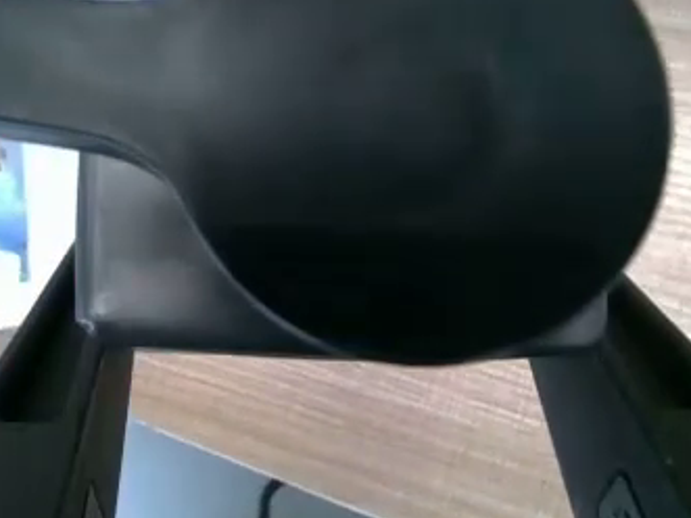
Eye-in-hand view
[request] Depth to the point at x=677, y=420, please. Round it.
[reply] Its depth is about 3 inches.
[request] Please compute the straight-line distance between the point at x=76, y=435 and the point at x=677, y=42. Round it.
[reply] Close to 13 inches.
[request] Can you tell how far the point at x=399, y=491 is from the camera? Round it.
[reply] 13 inches.
